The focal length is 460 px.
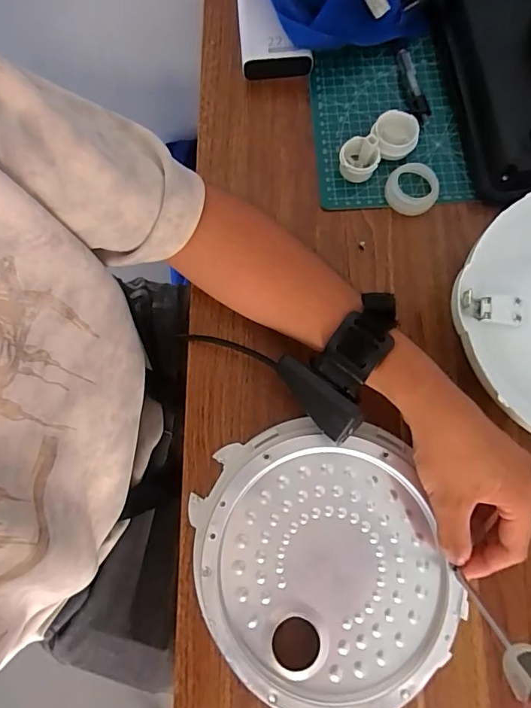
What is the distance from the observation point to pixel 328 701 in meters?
0.326

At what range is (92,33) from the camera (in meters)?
0.657

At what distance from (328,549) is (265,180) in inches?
12.33

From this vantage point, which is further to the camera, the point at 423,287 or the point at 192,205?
the point at 423,287

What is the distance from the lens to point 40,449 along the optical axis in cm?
31.6

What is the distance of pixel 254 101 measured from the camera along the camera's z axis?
0.430 m

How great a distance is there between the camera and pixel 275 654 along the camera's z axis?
329 millimetres

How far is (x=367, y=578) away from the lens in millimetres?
344

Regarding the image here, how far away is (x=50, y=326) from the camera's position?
0.963ft

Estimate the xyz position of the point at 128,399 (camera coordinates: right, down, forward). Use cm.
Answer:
(-11.6, 3.8, 38.9)

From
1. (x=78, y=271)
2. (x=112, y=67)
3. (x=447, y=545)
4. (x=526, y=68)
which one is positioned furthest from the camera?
(x=112, y=67)

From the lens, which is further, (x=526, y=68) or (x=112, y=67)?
(x=112, y=67)

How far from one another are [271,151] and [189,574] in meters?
0.366

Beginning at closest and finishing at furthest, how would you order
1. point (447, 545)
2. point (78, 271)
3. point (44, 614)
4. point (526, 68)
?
point (78, 271) < point (447, 545) < point (526, 68) < point (44, 614)

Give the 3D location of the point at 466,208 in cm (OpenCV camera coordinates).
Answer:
(18.1, -13.2, 40.8)

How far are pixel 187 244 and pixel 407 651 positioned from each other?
325 millimetres

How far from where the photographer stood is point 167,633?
473 millimetres

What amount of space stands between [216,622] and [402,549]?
5.54 inches

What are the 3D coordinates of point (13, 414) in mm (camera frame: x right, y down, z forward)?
(-156, 37, 283)

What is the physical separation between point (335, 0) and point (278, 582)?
0.500 metres

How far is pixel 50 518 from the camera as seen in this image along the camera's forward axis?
1.061 ft

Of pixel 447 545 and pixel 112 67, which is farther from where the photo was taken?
pixel 112 67

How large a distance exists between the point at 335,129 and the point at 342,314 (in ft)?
0.714
